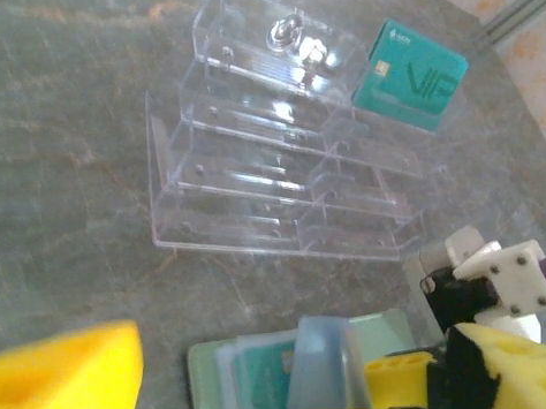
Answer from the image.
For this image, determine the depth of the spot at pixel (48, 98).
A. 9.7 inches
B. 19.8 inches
A
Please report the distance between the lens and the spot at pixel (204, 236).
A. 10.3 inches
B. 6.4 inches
A
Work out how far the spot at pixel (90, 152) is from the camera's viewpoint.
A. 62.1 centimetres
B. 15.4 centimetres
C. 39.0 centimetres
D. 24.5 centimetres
D
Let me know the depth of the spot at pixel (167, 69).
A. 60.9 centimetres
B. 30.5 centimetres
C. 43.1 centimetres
B
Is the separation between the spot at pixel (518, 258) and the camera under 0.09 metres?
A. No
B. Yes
A
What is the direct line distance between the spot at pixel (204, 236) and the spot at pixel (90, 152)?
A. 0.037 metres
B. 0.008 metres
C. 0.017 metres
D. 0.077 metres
D
